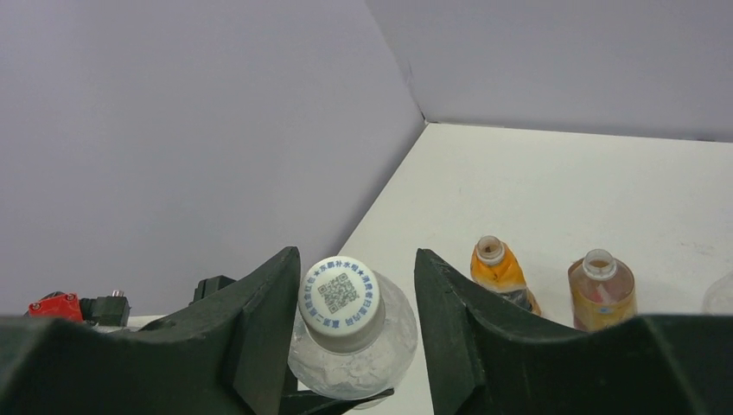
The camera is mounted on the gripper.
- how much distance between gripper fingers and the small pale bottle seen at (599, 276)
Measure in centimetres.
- about 35.6 cm
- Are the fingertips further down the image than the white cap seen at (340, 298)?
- no
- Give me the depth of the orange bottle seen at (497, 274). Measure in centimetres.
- about 43.4 cm
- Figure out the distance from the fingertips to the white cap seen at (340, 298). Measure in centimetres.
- about 2.8 cm
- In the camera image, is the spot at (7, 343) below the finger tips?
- yes
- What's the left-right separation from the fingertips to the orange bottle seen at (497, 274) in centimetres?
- right 15.8 cm
